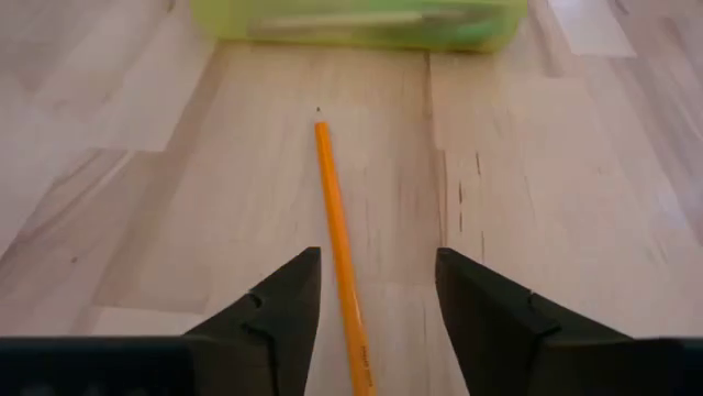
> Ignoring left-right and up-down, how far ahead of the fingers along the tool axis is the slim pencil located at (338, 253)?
roughly 34 mm
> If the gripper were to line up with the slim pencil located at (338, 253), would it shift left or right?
left
